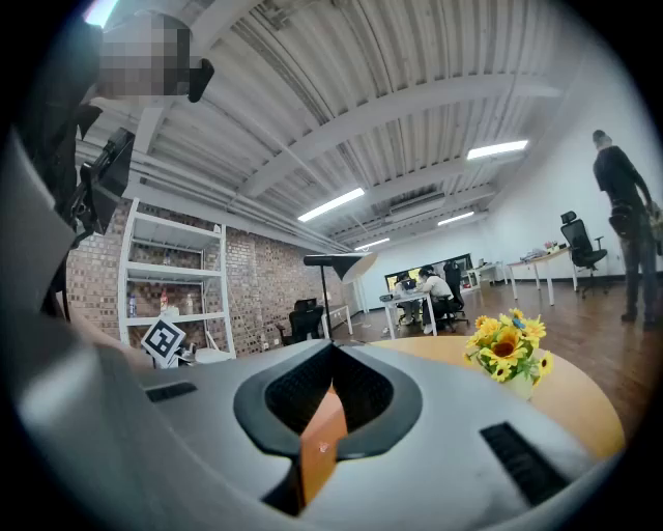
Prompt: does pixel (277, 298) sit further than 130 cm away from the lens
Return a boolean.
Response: True

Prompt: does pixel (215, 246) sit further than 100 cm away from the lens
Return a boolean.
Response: True

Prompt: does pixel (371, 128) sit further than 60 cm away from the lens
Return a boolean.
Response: True

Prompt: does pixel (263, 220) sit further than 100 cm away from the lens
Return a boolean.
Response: True

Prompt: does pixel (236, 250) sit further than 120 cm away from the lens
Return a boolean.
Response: True

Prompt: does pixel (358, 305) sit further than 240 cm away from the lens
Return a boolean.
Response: True

